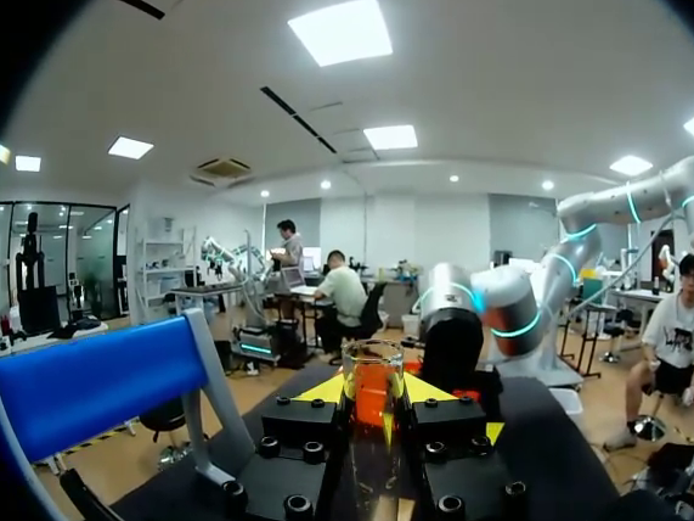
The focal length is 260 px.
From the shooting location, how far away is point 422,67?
5.294 ft

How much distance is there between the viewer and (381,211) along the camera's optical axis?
17.799ft

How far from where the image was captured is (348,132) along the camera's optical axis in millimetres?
2916

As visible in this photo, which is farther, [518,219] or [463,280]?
[518,219]

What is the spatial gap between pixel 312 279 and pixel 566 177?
522.5 cm

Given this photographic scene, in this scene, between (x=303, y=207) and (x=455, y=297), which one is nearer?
(x=455, y=297)

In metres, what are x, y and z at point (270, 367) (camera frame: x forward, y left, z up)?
(2.424, 0.810, -1.076)

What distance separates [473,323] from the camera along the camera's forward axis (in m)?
0.256

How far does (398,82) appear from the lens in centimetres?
186.4

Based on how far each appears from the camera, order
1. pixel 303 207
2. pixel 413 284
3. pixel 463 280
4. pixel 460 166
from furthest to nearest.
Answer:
1. pixel 303 207
2. pixel 413 284
3. pixel 460 166
4. pixel 463 280

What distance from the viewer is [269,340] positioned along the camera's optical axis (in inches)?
95.15

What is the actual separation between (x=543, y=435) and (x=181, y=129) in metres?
3.617

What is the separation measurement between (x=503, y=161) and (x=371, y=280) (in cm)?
289.8

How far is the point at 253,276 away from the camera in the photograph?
9.705ft

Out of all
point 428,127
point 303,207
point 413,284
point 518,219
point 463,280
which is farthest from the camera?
point 303,207

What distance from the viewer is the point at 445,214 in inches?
198.10

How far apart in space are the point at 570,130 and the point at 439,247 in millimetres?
3525

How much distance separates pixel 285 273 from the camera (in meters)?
2.633

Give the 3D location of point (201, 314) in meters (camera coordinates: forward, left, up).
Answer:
(0.230, 0.150, -0.052)

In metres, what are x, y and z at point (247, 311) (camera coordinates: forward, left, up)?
(2.776, 1.153, -0.559)

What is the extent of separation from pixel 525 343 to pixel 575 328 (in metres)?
3.943

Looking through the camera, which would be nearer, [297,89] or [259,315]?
[297,89]

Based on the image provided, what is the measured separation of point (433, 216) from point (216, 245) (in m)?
4.157
